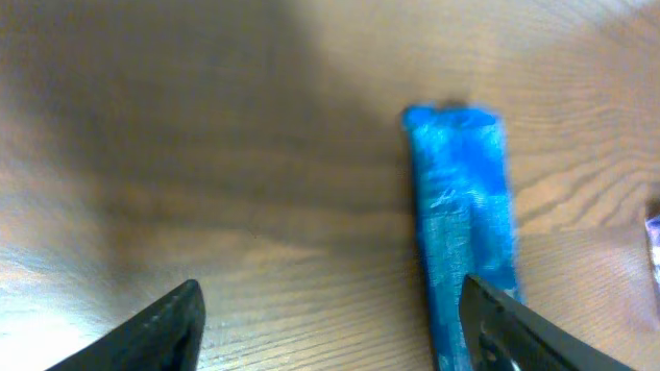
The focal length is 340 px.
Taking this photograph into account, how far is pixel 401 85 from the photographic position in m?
0.198

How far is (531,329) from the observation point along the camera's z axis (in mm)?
65

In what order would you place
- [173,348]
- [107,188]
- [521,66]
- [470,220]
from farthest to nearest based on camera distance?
[521,66] → [470,220] → [107,188] → [173,348]

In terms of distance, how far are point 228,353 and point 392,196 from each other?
0.110 meters

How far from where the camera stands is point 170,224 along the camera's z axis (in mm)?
130

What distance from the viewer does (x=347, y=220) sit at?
0.171 metres

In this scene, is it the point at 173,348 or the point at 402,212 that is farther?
the point at 402,212

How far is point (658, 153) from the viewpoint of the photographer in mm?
397

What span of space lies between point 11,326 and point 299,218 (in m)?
0.105

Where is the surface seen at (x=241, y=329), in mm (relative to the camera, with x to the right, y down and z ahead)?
(-37, 60, 140)

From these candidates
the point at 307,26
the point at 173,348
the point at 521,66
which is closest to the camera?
the point at 173,348

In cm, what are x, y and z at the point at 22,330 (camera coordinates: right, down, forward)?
(-9.8, 4.6, 10.5)

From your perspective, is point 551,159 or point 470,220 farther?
point 551,159

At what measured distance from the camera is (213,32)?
0.144m

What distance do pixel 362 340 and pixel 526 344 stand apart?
4.56 inches

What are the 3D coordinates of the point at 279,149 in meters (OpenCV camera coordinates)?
(-0.023, -0.017, 0.156)

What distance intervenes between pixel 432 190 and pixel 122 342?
0.158 m

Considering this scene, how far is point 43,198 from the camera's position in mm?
111

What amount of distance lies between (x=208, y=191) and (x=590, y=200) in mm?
330

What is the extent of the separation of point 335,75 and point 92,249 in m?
0.131

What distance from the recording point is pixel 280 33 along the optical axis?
161mm

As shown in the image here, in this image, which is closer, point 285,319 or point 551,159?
point 285,319

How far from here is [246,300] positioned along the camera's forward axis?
142 millimetres
